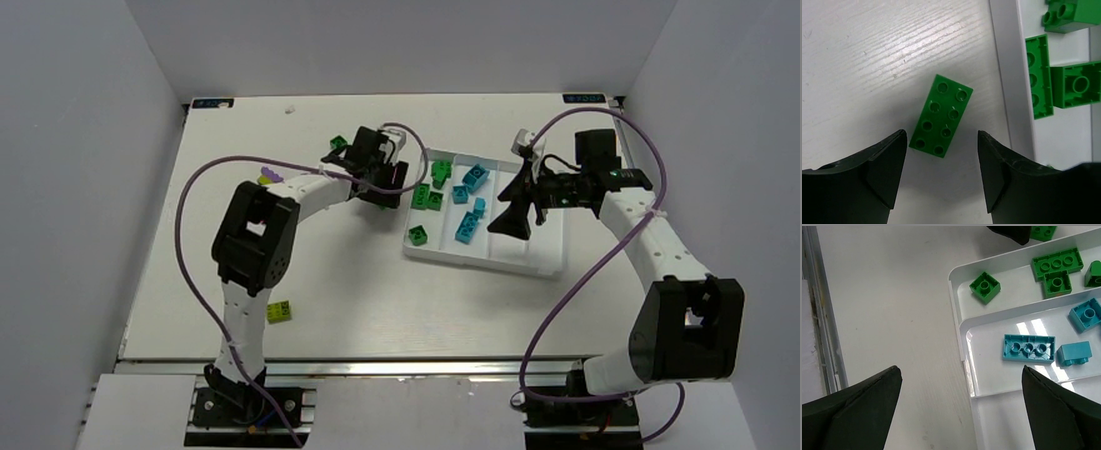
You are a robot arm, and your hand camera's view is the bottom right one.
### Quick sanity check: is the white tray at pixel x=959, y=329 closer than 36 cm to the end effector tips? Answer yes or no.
yes

